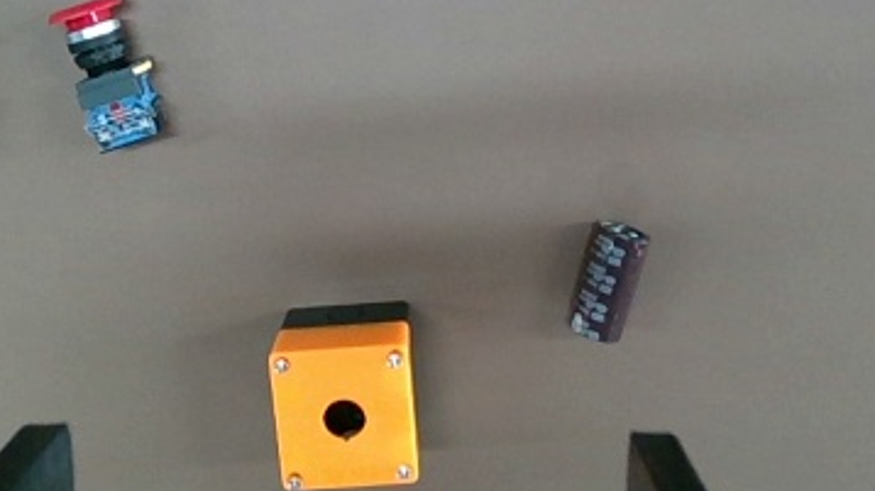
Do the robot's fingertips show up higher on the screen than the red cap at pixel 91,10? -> No.
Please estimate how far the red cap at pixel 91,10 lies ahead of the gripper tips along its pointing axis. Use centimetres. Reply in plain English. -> Measured along the approach axis, the fingertips are short of the red cap at pixel 91,10 by 33.8 cm.
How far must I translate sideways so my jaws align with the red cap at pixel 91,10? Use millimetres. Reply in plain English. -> To line the gripper up with the red cap at pixel 91,10, it needs to move 157 mm to the left.
